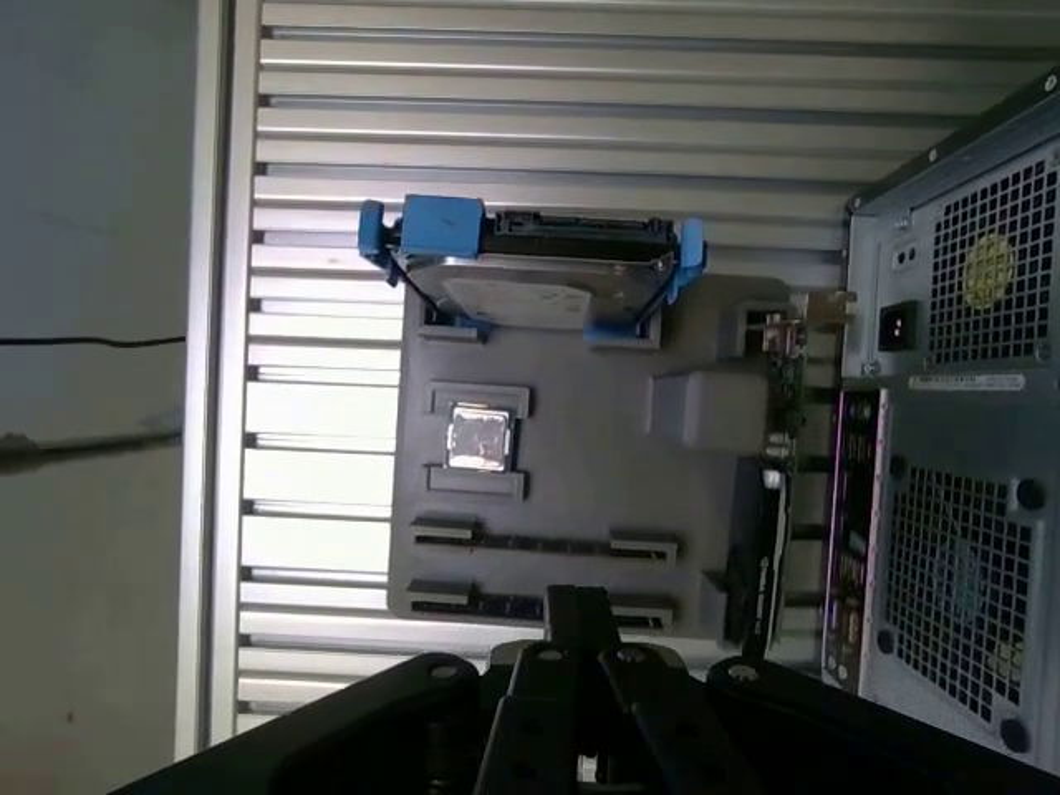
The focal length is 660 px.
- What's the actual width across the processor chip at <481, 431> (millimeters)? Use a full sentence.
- To grasp the processor chip at <481, 431>, the gripper must open about 34 millimeters.
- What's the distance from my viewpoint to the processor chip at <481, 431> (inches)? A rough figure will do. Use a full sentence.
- The processor chip at <481, 431> appears at a camera distance of 14 inches.
